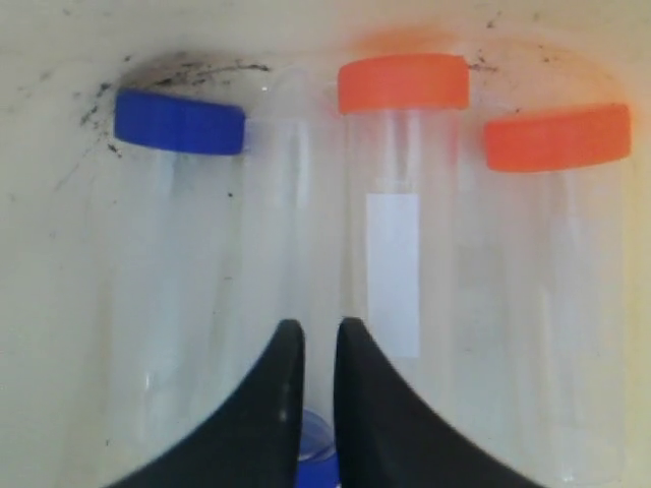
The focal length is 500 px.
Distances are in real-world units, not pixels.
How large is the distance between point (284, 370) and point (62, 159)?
0.105m

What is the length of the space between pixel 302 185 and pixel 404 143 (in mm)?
31

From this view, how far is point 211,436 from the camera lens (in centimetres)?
7.1

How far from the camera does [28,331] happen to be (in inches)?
6.51

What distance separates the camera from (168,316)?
16.6cm

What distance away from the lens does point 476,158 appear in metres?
0.146

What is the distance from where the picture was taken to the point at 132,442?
174 mm

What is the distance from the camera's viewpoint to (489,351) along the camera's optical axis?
0.506 ft

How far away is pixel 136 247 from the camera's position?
0.532ft

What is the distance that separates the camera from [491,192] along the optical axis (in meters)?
0.147

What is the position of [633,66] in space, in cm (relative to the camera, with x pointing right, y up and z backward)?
(9.1, 4.6, -14.8)

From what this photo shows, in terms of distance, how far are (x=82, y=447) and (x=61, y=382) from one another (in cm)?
2.6

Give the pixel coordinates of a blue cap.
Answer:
(180, 122)

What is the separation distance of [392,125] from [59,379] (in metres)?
0.138

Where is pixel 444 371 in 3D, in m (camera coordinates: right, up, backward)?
(0.036, -0.046, -0.153)

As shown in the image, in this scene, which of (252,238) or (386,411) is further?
(252,238)
